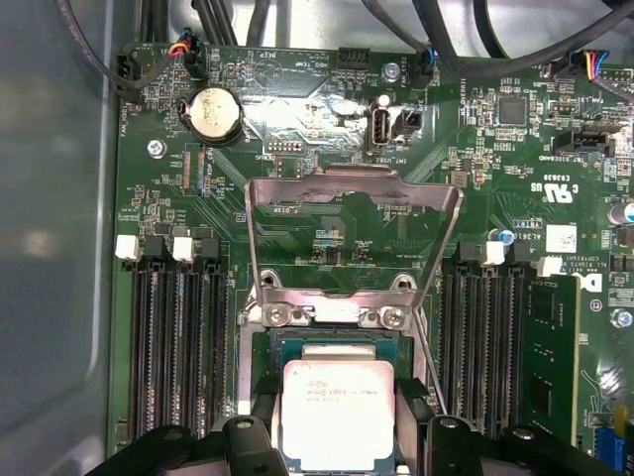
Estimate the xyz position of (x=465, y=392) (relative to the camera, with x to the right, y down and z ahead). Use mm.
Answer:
(61, 61, 160)

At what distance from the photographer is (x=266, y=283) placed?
0.16 m

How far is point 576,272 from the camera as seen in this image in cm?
16.4

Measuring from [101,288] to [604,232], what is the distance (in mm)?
208

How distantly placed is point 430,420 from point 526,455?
24 millimetres

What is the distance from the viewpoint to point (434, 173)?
16.3cm

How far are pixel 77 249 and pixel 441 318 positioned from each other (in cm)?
14.1

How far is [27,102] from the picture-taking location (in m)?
0.11

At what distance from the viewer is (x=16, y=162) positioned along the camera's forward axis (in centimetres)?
10.7

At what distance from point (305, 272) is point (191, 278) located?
0.05 metres

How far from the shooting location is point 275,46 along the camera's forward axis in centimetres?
17.6

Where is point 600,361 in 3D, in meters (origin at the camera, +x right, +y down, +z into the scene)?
(0.120, 0.050, 0.164)

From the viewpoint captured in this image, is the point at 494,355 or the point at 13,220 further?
the point at 494,355

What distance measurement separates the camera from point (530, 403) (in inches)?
5.96

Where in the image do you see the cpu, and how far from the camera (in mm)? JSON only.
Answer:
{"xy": [336, 409], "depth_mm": 146}

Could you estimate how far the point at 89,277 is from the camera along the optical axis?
0.479ft

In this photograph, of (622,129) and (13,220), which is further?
(622,129)
